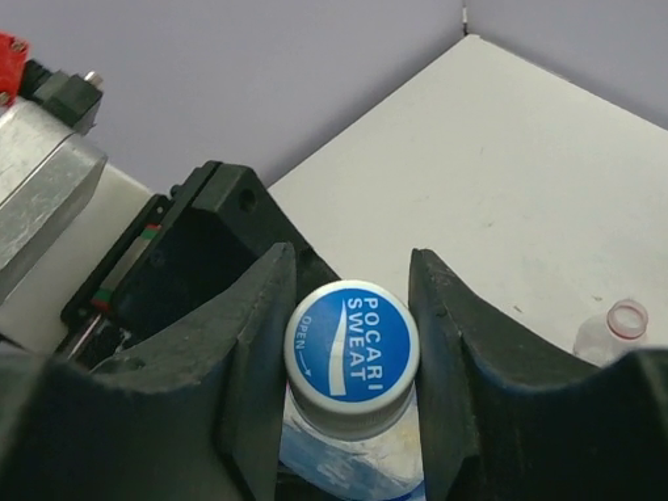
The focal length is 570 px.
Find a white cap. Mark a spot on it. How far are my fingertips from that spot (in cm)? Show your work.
Where the fingertips would meet: at (351, 255), depth: about 14.9 cm
White cap: at (349, 346), depth: about 12.1 cm
Forward = object depth - fingertip depth = 12.1 - 14.9 = -2.8 cm
Right of the fingertips: about 0.0 cm
Down from the fingertips: about 1.6 cm
Distance = sqrt(forward^2 + right^2 + down^2) = sqrt((-2.8)^2 + 0.0^2 + 1.6^2) = 3.2 cm
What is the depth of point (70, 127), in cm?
14.0
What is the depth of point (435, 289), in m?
0.110
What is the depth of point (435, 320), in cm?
9.8
